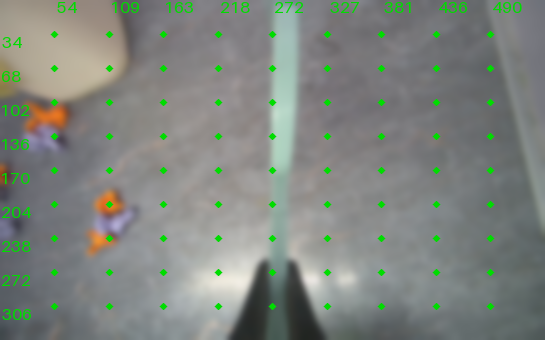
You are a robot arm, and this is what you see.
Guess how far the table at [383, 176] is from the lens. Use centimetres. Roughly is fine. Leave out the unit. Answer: 27
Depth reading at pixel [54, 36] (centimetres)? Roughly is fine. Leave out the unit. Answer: 26
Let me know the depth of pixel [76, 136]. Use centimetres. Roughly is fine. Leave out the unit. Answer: 36
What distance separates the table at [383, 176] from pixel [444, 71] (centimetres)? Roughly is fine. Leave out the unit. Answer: 17
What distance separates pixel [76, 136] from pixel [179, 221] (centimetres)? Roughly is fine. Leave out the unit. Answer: 26
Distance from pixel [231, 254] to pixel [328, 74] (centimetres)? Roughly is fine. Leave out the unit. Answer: 30
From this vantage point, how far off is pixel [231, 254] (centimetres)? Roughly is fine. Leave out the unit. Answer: 29
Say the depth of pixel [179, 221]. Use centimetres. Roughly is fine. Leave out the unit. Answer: 31
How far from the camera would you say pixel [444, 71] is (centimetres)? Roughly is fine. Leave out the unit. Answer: 27
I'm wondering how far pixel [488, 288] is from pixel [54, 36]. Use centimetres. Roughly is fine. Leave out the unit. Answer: 64
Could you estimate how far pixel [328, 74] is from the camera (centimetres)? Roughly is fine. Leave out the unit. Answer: 30
